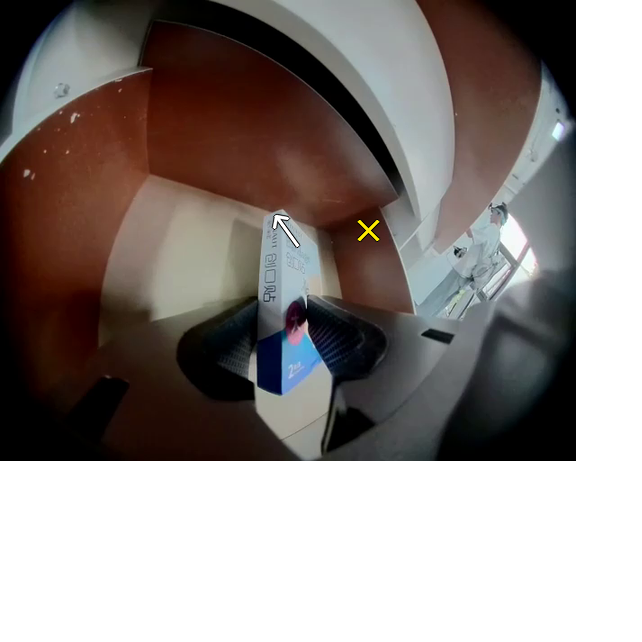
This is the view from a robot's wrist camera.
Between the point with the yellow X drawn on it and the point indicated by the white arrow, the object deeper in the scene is the point with the yellow X drawn on it.
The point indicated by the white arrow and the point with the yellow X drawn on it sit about 15 cm from each other.
